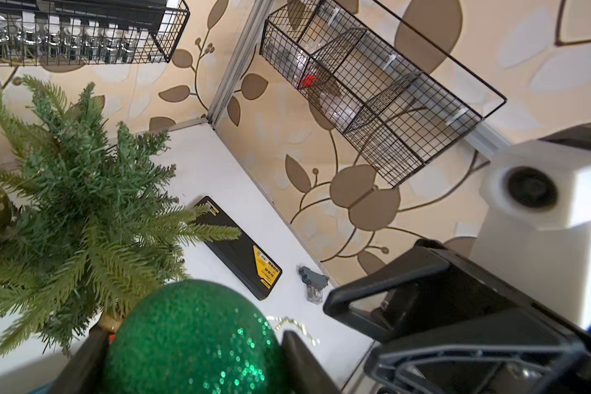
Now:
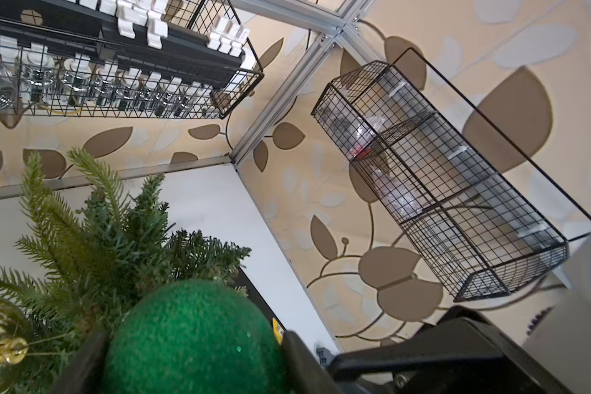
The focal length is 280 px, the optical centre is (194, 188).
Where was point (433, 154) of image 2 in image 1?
[371, 68]
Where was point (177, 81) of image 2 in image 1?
[113, 27]
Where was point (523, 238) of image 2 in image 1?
[450, 125]
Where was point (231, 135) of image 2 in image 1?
[203, 96]
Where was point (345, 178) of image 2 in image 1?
[307, 112]
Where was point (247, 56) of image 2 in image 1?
out of view
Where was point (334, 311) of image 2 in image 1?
[316, 239]
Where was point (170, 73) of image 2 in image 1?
[104, 20]
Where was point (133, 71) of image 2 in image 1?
[73, 22]
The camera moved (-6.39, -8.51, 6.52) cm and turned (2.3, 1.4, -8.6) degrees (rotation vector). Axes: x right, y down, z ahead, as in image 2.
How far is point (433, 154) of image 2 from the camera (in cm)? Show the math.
Same point in image 1: (371, 68)
Lens distortion: small, but non-square pixels can throw off triangulation
Depth by eye ~ 48.7 cm
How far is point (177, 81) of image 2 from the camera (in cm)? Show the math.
Same point in image 1: (113, 27)
Lens distortion: small, but non-square pixels can throw off triangulation
Depth by eye ~ 30.0 cm
